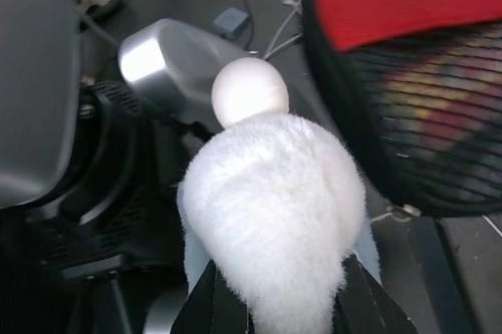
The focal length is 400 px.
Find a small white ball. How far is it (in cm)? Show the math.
Pixel: (250, 89)
Opposite edges: (211, 99), (283, 80)
Apparent size = √((283 - 211)² + (99 - 80)²) = 74 px
True size ≈ 1.8 cm
Depth = focal length · true size / apparent size = 400 · 1.8 / 74 = 9.7 cm
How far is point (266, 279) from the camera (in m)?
0.068
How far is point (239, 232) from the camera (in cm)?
6.9
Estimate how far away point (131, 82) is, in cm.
32.2
